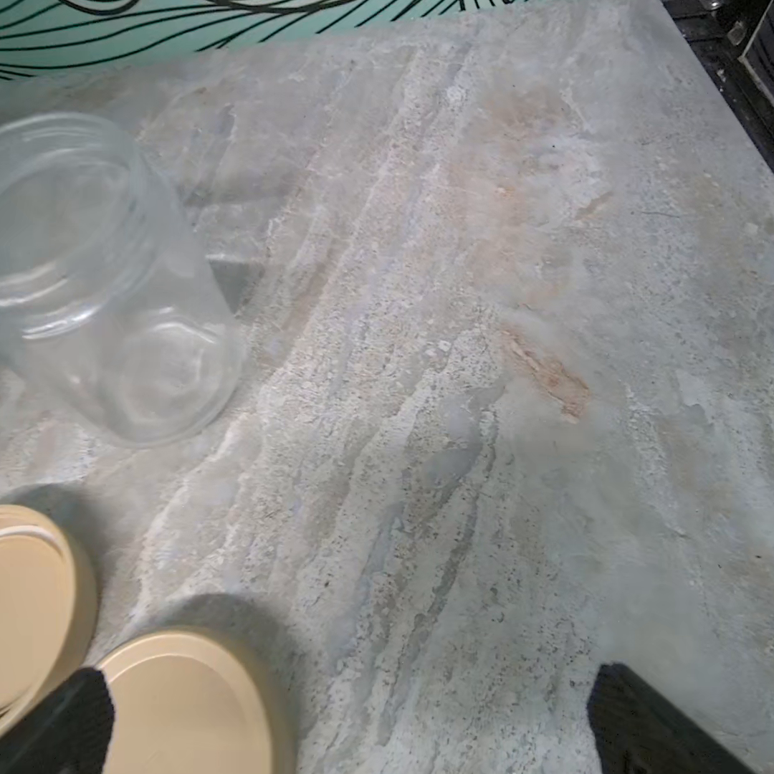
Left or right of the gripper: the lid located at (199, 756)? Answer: left
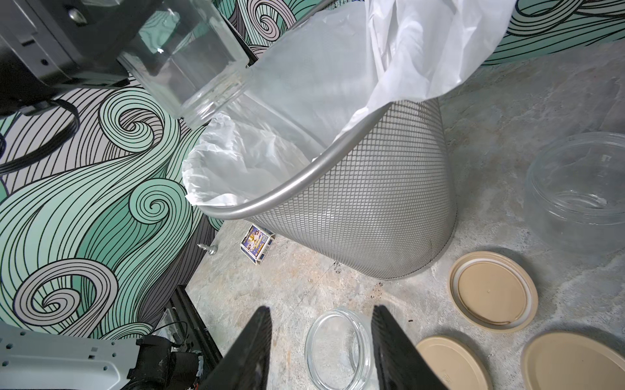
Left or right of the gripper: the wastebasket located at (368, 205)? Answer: right
